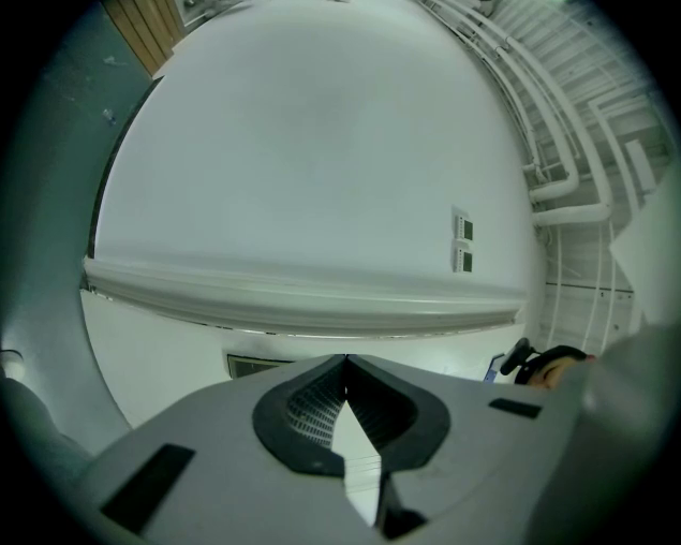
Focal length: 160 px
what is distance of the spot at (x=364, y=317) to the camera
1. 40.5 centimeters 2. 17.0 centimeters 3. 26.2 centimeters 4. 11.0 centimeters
1.

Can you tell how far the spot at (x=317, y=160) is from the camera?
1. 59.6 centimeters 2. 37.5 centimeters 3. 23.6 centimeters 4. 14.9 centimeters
2.

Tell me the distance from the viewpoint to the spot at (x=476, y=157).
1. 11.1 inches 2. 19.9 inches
2.

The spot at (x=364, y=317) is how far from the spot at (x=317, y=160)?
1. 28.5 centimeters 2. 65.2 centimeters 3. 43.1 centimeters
3.

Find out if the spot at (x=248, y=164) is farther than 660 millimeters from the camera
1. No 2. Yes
1.

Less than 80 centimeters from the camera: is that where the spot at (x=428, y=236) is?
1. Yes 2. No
1.

